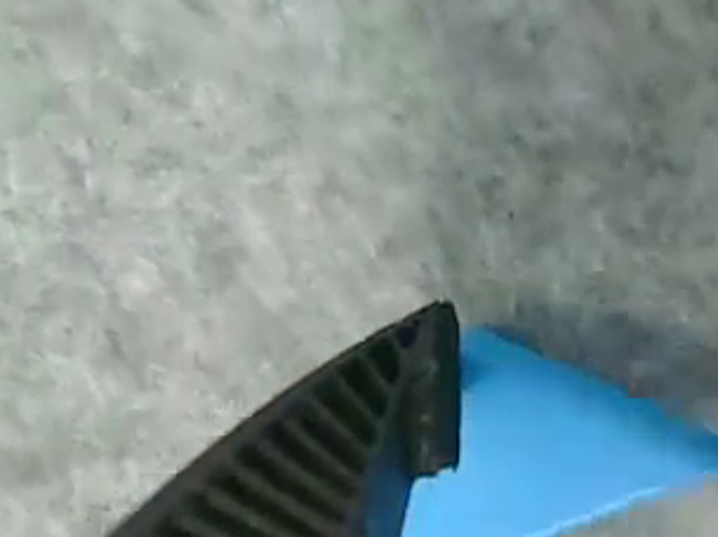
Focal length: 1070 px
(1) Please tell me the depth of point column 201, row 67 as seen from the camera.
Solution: Somewhere near 0.129 m.
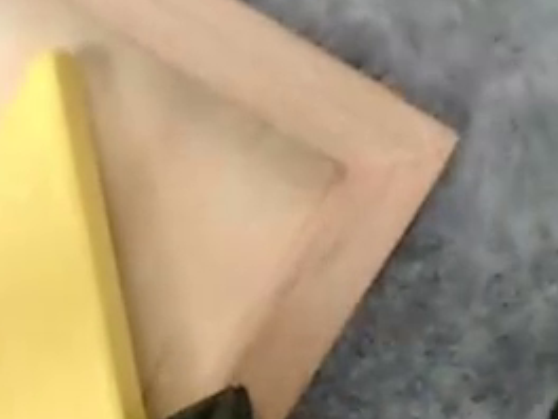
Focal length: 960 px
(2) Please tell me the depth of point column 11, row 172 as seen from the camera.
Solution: Somewhere near 0.117 m.
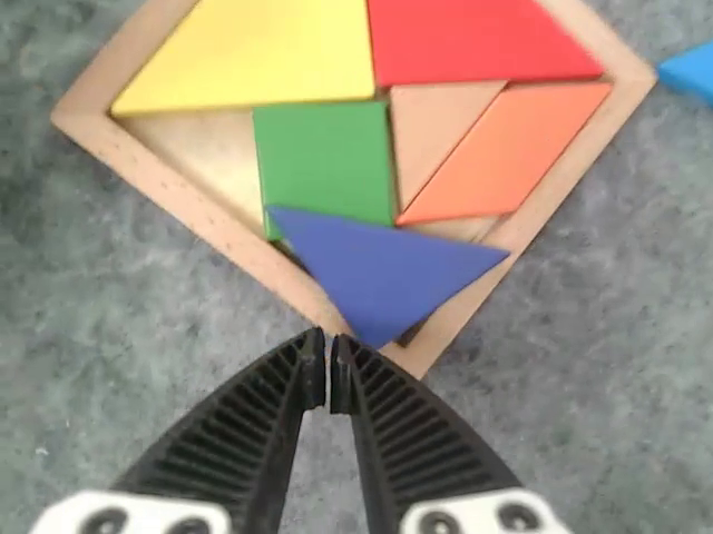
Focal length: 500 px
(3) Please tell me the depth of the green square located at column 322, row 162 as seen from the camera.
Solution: Somewhere near 0.139 m.
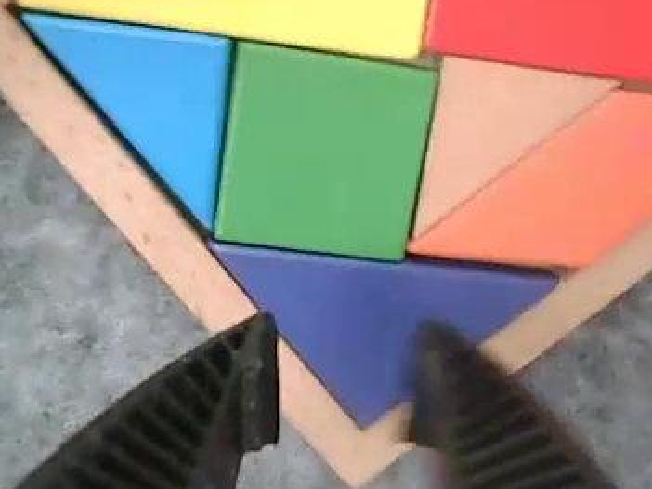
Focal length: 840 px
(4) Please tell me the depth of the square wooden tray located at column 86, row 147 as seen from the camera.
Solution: Somewhere near 0.148 m.
